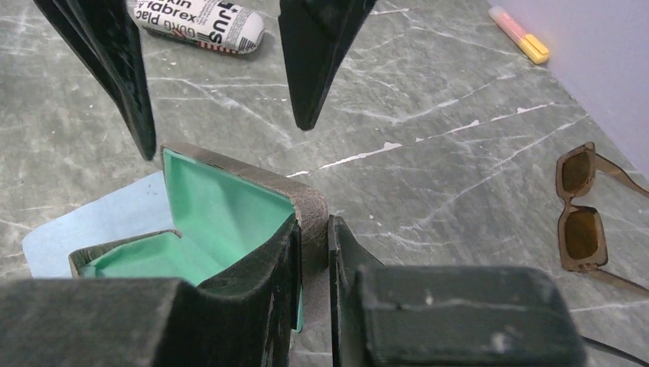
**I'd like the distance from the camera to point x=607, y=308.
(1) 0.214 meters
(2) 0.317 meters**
2

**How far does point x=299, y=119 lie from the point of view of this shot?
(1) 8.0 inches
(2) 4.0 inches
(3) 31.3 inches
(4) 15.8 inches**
1

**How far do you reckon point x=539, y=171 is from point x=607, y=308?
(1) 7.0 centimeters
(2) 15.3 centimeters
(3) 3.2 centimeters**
2

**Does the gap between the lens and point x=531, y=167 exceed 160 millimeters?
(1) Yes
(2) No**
1

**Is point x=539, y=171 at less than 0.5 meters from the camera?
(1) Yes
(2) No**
1

